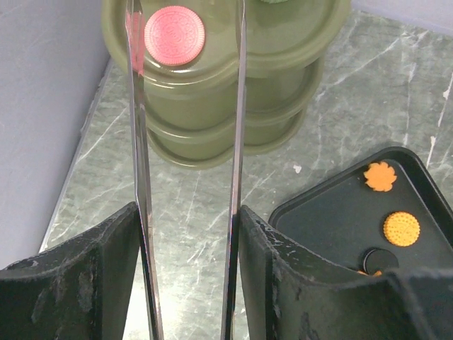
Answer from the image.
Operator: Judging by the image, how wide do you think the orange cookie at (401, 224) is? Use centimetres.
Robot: 5.0 centimetres
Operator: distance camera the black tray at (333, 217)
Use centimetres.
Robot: 44.6 centimetres
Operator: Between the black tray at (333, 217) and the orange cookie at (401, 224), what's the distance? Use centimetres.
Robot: 9.3 centimetres
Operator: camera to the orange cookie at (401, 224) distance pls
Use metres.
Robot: 0.430 metres
